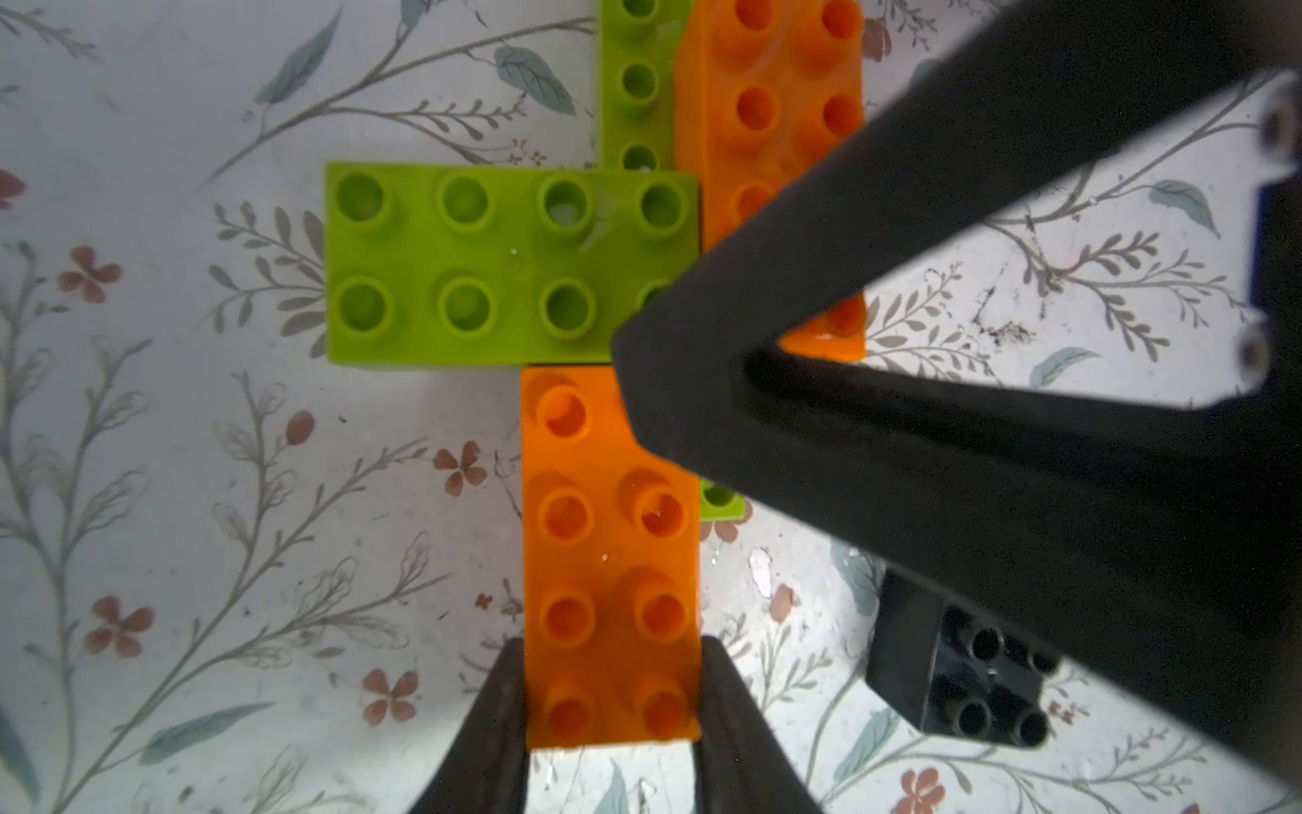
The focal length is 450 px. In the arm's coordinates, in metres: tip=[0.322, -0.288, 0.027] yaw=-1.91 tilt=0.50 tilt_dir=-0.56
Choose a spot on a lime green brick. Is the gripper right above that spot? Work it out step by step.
Lime green brick: pixel (507, 265)
Where the gripper would land: (619, 660)
Error right in the image ≈ -0.021 m
Error up in the image ≈ 0.072 m
Image right, in the arm's axes = (cos(yaw), sin(yaw)) = (cos(-1.91), sin(-1.91)) = (-0.333, -0.943)
Image up, in the arm's axes = (-sin(yaw), cos(yaw)) = (0.943, -0.333)
Move = error right · image right + error up · image up = -0.021 · (-0.333, -0.943) + 0.072 · (0.943, -0.333) = (0.075, -0.004) m
Goal = tip + move = (0.322, -0.288) + (0.075, -0.004) = (0.397, -0.292) m
Distance to move = √(0.075² + (-0.004)²) = 0.075 m
Lined up (within 0.02 m)? 0.075 ≥ 0.02, so no
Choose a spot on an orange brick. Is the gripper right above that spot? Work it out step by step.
Orange brick: pixel (609, 550)
Where the gripper would land: (619, 660)
Error right in the image ≈ -0.004 m
Error up in the image ≈ 0.027 m
Image right, in the arm's axes = (cos(yaw), sin(yaw)) = (cos(-1.91), sin(-1.91)) = (-0.333, -0.943)
Image up, in the arm's axes = (-sin(yaw), cos(yaw)) = (0.943, -0.333)
Move = error right · image right + error up · image up = -0.004 · (-0.333, -0.943) + 0.027 · (0.943, -0.333) = (0.027, -0.005) m
Goal = tip + move = (0.322, -0.288) + (0.027, -0.005) = (0.349, -0.293) m
Distance to move = √(0.027² + (-0.005)²) = 0.027 m
Lined up (within 0.02 m)? 0.027 ≥ 0.02, so no
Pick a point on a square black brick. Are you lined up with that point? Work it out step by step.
Square black brick: pixel (965, 677)
Where the gripper would land: (619, 660)
Error right in the image ≈ 0.082 m
Error up in the image ≈ -0.010 m
Image right, in the arm's axes = (cos(yaw), sin(yaw)) = (cos(-1.91), sin(-1.91)) = (-0.333, -0.943)
Image up, in the arm's axes = (-sin(yaw), cos(yaw)) = (0.943, -0.333)
Move = error right · image right + error up · image up = 0.082 · (-0.333, -0.943) + (-0.010) · (0.943, -0.333) = (-0.037, -0.074) m
Goal = tip + move = (0.322, -0.288) + (-0.037, -0.074) = (0.285, -0.362) m
Distance to move = √((-0.037)² + (-0.074)²) = 0.083 m
Lined up (within 0.02 m)? 0.083 ≥ 0.02, so no
